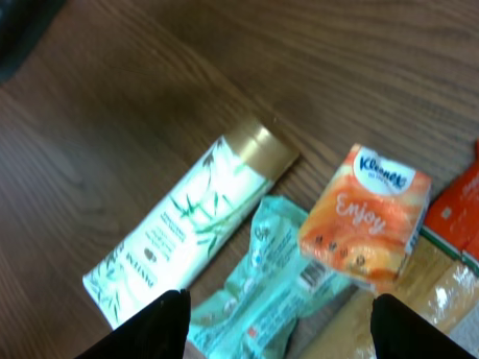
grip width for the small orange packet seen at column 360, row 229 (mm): 58
